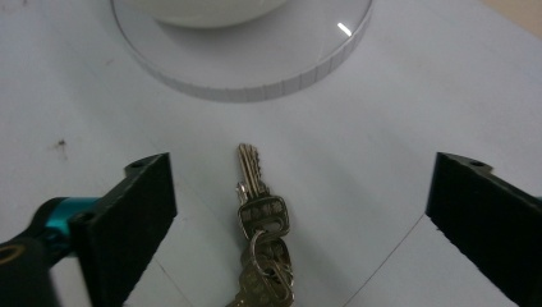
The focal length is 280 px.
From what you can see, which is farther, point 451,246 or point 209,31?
point 209,31

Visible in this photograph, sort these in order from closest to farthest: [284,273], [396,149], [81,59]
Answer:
[284,273], [396,149], [81,59]

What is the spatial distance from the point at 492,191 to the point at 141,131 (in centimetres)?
16.1

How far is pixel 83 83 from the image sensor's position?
172mm

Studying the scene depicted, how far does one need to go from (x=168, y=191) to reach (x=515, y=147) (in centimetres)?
17.2

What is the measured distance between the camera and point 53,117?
166 millimetres

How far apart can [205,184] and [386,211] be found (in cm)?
9.5

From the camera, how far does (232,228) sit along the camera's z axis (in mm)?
142

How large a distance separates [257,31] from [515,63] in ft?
0.494

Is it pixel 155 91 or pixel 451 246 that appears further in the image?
pixel 155 91

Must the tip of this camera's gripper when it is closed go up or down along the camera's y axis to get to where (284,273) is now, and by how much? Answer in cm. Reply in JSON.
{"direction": "down", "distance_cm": 4.9}

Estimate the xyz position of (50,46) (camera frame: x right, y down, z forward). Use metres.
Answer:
(-0.145, -0.070, 0.181)

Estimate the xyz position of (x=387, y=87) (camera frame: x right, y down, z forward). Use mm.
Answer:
(68, -38, 160)

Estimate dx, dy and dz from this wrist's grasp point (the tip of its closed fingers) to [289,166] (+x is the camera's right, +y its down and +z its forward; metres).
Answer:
(0.001, 0.001, 0.037)

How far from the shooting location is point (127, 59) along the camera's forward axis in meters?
0.175

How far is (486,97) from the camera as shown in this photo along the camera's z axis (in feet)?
0.507

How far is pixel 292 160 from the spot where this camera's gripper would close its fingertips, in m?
0.038

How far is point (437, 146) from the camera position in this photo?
0.148 metres

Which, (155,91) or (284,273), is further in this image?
(155,91)

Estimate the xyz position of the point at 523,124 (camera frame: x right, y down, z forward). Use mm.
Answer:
(136, -15, 149)

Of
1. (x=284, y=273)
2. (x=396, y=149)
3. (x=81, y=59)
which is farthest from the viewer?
(x=81, y=59)

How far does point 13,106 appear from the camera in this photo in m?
0.170

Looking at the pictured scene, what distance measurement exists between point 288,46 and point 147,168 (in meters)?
0.111

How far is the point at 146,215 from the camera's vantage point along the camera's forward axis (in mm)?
73

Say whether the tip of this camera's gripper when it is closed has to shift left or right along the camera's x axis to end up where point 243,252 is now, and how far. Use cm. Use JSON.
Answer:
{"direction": "left", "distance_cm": 2.2}

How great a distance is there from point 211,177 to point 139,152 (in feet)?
0.145

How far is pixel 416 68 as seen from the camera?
162mm
